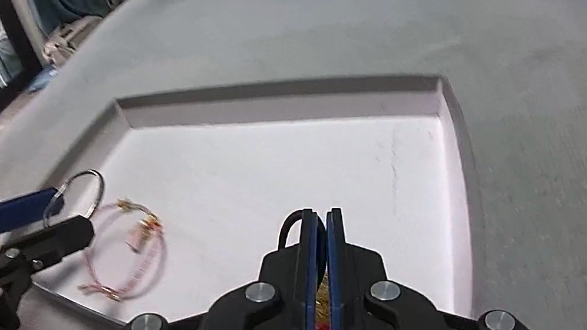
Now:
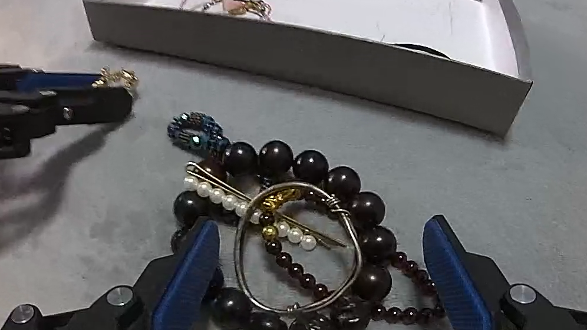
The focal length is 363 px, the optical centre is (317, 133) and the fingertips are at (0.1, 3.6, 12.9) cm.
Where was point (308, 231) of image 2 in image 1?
out of view
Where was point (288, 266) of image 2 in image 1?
out of view
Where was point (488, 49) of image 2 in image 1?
[446, 221]
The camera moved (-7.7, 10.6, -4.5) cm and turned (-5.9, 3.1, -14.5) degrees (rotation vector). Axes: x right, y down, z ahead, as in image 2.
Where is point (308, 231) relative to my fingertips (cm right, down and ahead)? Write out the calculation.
Match in image 1: out of view, so can't triangulate
Depth: about 13.5 cm
Right of the camera: about -0.4 cm
Down from the camera: about 3.8 cm
Offset = (right, down, depth) - fingertips = (-0.4, 3.8, 13.5) - (0.1, 3.6, 12.9) = (-0.5, 0.2, 0.6) cm
Between the fingers? maybe
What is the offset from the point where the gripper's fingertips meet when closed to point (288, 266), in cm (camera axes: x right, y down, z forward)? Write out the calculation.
Match in image 1: out of view, so can't triangulate
Depth: about 11.9 cm
Right of the camera: about -1.0 cm
Down from the camera: about 4.6 cm
Offset = (right, down, depth) - fingertips = (-1.0, 4.6, 11.9) - (0.1, 3.6, 12.9) = (-1.1, 1.0, -1.0) cm
Between the fingers? yes
